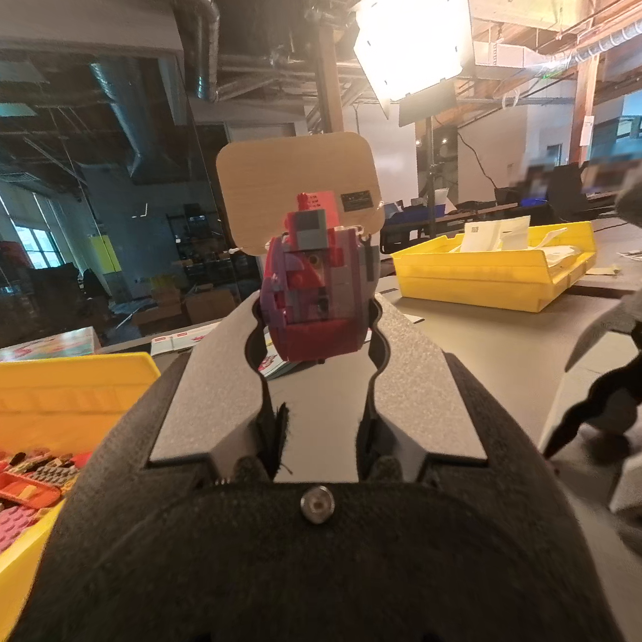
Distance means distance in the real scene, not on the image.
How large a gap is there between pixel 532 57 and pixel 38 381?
259.31 inches

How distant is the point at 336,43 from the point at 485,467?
4.185 m

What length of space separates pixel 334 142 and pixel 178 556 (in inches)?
27.77

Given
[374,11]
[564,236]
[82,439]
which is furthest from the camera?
[374,11]

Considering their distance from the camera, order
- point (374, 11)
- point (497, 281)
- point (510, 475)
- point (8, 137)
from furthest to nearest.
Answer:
1. point (8, 137)
2. point (374, 11)
3. point (497, 281)
4. point (510, 475)

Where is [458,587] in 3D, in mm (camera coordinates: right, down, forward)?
(21, 40, 41)

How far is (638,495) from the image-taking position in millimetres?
140

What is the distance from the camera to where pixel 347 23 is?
2.532 metres

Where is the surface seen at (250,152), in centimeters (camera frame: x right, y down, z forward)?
(-14.8, -35.1, 56.3)

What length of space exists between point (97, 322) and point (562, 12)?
26.079 ft

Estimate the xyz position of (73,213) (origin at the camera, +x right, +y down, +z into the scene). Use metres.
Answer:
(-4.469, -1.937, 4.869)

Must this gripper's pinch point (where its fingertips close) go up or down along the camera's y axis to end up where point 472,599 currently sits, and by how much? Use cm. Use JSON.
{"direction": "down", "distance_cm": 5.6}

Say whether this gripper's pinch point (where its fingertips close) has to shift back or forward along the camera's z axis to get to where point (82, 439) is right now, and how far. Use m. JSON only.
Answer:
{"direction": "forward", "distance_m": 0.101}

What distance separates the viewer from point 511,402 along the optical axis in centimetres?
24.8

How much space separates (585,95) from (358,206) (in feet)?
21.819

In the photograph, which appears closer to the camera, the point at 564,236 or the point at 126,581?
the point at 126,581

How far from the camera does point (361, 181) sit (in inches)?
23.91

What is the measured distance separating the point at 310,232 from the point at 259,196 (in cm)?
52.0

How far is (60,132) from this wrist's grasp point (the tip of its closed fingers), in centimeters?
575.6

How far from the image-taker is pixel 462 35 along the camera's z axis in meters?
0.658

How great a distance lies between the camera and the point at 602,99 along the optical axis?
492.6 cm

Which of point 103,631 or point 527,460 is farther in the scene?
point 527,460

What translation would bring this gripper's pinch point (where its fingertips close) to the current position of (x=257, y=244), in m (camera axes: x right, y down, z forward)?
(-0.132, -0.145, 0.411)

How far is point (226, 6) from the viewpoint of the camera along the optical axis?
2.517 metres

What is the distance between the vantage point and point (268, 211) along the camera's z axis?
22.38 inches

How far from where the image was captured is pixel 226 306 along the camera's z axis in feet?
9.547
